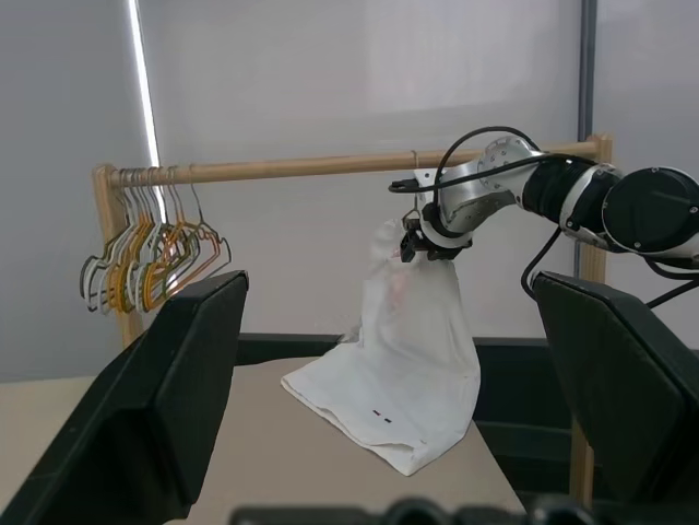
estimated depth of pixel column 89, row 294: 61.2 cm
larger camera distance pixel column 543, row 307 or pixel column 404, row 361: pixel column 404, row 361
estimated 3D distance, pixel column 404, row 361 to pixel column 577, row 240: 32.2 cm
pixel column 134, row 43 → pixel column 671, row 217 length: 122.3 cm
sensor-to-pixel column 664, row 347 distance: 6.7 cm
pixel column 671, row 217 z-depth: 29.9 cm
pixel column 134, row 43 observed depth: 108.8 cm
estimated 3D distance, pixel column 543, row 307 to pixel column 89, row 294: 65.9 cm
